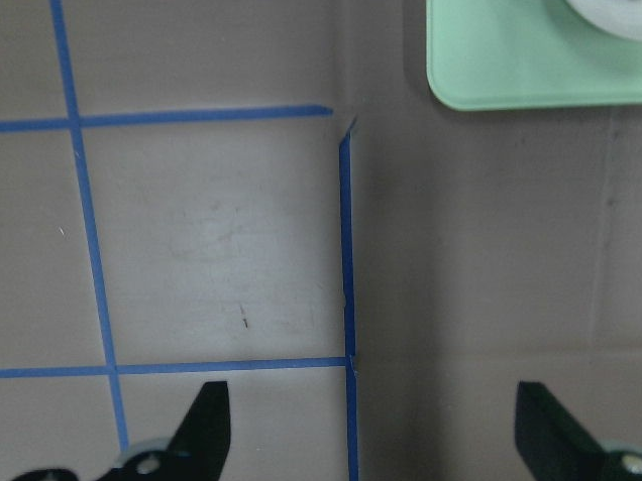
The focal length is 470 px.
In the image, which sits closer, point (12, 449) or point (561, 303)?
point (561, 303)

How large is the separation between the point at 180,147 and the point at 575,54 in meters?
0.358

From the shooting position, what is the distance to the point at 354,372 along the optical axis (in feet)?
1.558

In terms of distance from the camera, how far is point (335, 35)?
1.336ft

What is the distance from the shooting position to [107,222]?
0.447 metres

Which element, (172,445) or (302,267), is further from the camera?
(302,267)

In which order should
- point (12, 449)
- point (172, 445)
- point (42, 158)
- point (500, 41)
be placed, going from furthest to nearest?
point (12, 449) > point (42, 158) > point (500, 41) > point (172, 445)

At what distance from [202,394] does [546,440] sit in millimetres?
89

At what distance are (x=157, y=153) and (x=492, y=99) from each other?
0.303 meters

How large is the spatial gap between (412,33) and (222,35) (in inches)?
6.45

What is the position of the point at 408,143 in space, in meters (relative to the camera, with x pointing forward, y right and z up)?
(0.426, 0.079, 0.088)

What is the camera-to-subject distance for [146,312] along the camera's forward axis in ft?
1.528

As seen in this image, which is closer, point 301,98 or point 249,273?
point 301,98

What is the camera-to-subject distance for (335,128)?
16.71 inches

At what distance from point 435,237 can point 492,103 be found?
0.423 feet

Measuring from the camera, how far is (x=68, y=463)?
0.505 metres

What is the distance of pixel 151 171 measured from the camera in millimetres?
436

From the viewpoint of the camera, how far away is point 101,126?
1.404 ft

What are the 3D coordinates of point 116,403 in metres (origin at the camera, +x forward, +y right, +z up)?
(0.489, -0.210, -0.168)

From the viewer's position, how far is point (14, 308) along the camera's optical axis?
1.535 ft

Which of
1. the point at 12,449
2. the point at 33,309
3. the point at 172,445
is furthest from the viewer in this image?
the point at 12,449

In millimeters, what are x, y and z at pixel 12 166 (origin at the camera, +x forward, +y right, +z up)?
(437, -283, 68)

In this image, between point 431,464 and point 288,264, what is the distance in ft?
0.867
